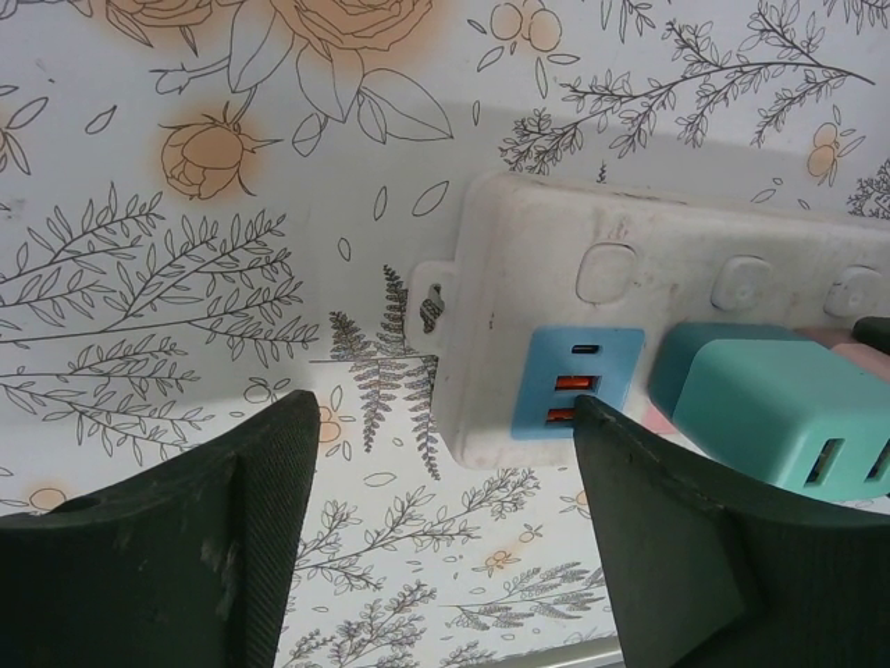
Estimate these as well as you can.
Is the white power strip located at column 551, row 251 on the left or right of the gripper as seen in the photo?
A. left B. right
B.
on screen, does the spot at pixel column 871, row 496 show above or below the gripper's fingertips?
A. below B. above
A.
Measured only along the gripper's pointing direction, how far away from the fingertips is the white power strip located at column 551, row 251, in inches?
0.6 inches
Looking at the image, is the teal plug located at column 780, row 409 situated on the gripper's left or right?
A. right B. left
A.
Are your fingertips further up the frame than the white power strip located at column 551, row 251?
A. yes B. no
B.
